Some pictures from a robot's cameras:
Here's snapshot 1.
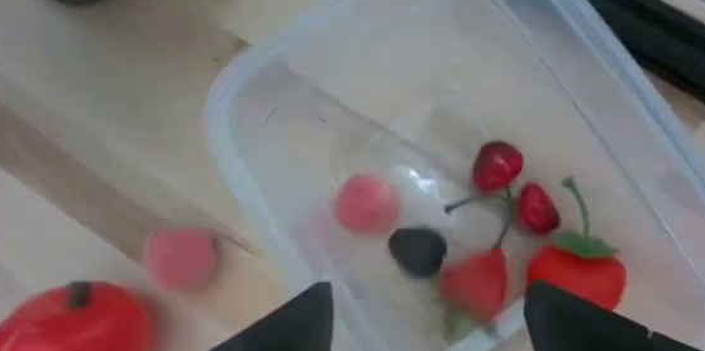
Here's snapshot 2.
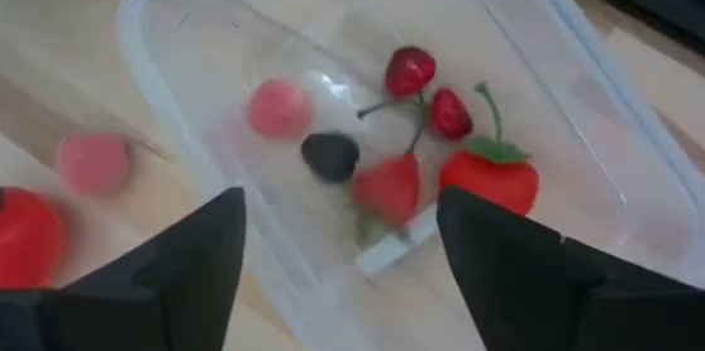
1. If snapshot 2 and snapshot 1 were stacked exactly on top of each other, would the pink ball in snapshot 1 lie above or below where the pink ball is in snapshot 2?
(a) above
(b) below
b
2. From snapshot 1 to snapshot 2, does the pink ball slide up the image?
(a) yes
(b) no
a
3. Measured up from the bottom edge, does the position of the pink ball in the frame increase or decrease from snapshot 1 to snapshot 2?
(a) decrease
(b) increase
b
